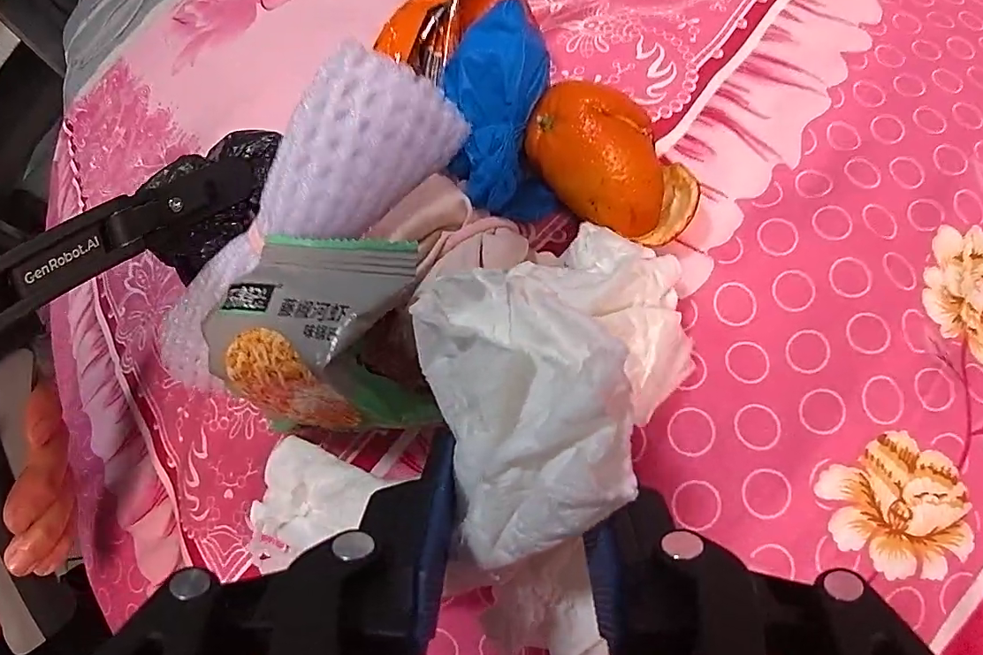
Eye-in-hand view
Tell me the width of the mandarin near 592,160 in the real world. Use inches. 2.0 inches.
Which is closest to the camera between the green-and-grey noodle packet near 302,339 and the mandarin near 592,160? The green-and-grey noodle packet.
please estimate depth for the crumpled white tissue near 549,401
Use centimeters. 8.9 centimeters.
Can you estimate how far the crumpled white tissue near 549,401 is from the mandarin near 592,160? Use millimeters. 106 millimeters.
